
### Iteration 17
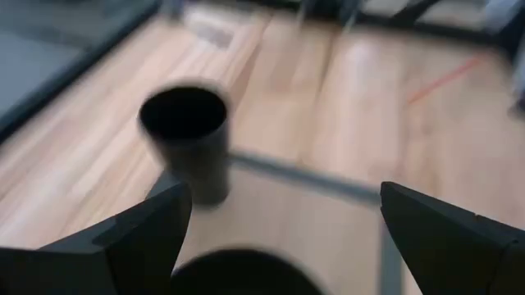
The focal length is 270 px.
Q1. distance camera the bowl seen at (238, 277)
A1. about 22.7 cm


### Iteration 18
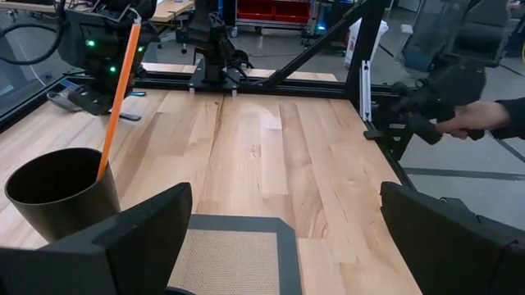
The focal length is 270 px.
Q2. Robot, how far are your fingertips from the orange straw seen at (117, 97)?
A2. about 18.6 cm

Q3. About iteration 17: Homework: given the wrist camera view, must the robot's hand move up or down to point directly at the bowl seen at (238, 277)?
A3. down

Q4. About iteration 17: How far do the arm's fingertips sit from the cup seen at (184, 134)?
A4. about 20.2 cm

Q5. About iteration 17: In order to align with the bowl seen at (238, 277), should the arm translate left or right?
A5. left

